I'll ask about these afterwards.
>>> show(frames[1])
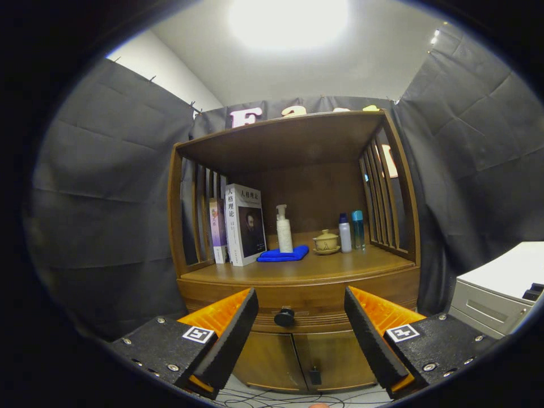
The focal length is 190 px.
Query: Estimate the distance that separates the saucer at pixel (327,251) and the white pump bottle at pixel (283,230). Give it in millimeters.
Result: About 162 millimeters
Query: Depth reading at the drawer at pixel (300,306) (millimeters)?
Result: About 306 millimeters
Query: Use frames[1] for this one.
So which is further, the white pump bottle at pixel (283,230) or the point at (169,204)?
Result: The white pump bottle at pixel (283,230)
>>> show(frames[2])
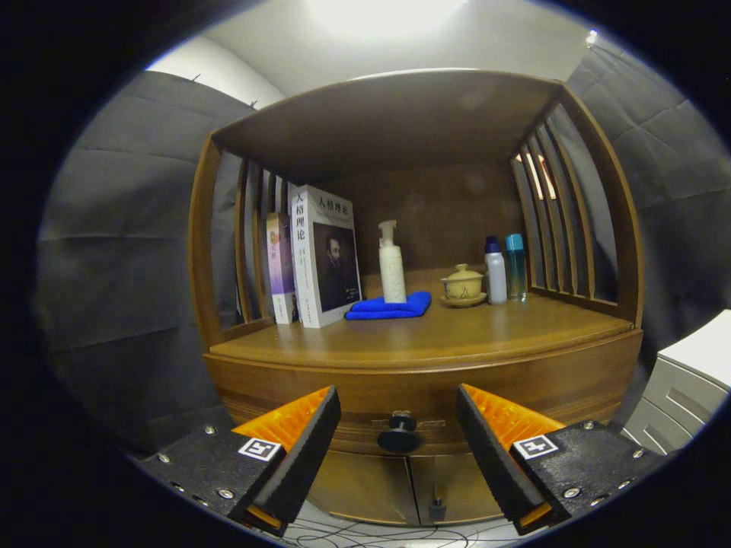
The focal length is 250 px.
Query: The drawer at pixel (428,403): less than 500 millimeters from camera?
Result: Yes
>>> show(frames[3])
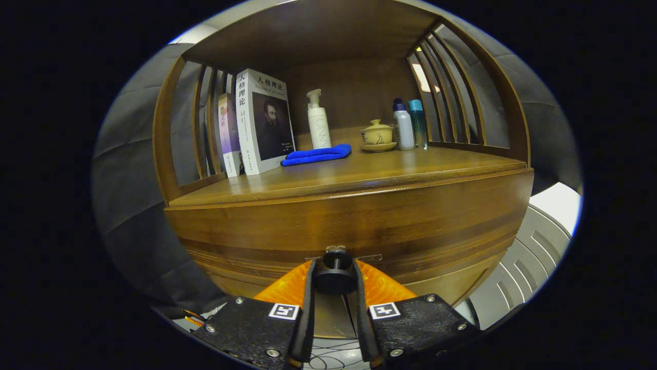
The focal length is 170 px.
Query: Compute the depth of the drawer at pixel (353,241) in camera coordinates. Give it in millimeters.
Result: About 144 millimeters
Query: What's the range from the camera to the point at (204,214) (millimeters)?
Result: About 157 millimeters
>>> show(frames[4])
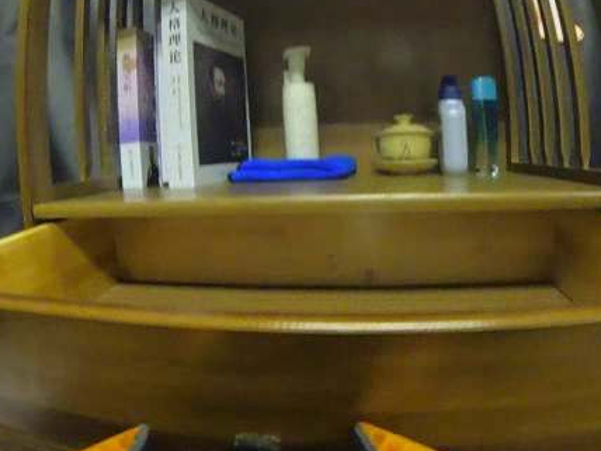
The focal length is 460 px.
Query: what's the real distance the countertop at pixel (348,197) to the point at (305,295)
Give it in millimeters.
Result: About 154 millimeters
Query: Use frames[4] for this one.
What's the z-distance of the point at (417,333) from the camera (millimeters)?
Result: About 136 millimeters
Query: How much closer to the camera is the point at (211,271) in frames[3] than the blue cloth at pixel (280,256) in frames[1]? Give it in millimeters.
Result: 349 millimeters
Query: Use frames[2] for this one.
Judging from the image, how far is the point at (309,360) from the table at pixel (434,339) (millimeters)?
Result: About 143 millimeters
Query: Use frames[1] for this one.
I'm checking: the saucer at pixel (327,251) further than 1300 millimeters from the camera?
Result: No
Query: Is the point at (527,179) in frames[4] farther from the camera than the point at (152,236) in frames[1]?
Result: No
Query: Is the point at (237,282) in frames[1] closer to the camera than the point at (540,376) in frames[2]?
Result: No
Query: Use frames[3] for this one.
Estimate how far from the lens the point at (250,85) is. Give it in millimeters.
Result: About 244 millimeters
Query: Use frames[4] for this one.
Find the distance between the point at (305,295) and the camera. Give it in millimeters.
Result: About 455 millimeters
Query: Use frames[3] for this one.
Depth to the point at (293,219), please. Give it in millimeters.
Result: About 144 millimeters
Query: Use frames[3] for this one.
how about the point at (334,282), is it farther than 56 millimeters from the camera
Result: Yes
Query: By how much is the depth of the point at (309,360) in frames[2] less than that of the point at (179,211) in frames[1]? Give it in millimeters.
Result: 195 millimeters
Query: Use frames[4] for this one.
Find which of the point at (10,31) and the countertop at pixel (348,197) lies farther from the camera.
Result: The point at (10,31)
